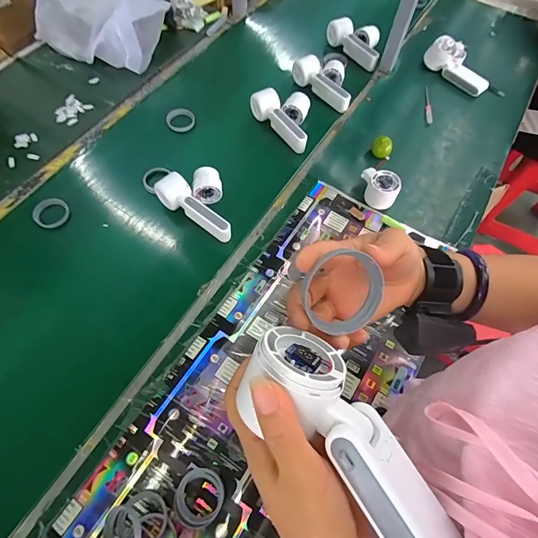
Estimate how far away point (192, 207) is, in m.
0.639
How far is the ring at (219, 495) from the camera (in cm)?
45.4
